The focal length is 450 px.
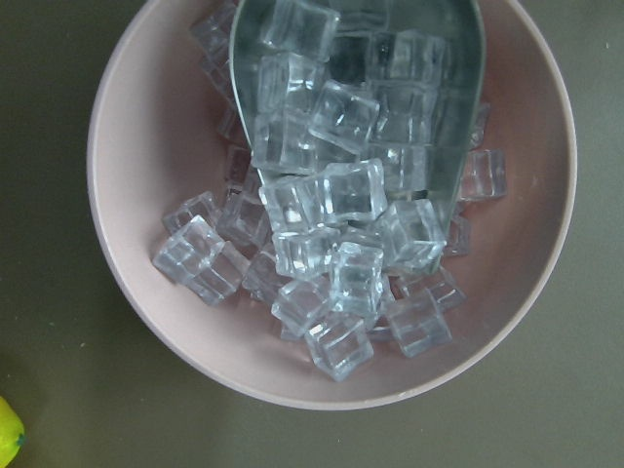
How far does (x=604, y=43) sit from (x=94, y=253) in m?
0.35

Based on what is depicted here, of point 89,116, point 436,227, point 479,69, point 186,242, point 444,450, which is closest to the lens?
point 479,69

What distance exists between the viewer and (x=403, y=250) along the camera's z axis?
0.19 m

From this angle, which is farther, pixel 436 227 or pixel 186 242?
pixel 186 242

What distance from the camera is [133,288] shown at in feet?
0.64

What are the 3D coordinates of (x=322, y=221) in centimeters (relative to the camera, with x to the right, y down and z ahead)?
(0.4, -0.5, 19.9)

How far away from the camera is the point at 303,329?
0.706 ft

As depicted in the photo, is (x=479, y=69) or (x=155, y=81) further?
(x=155, y=81)

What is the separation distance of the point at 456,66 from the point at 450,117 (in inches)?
0.78

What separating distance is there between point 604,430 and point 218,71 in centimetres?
33.2

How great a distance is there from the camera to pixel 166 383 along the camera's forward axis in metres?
0.30

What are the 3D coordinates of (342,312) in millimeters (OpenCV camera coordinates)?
(14, 37, 210)

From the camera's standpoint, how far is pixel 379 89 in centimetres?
19.4

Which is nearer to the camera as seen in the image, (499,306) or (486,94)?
(499,306)

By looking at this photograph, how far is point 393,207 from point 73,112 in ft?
0.70

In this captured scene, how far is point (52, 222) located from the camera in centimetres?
28.9

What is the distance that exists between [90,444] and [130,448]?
27 mm

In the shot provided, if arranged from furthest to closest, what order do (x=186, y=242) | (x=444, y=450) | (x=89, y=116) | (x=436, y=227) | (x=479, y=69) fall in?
(x=444, y=450), (x=89, y=116), (x=186, y=242), (x=436, y=227), (x=479, y=69)

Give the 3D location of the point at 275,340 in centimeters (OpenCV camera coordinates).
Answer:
(-2.0, 5.7, 23.8)

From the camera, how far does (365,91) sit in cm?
19.4

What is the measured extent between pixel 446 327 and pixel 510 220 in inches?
2.50

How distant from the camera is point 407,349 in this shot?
0.22m

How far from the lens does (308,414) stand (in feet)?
0.99
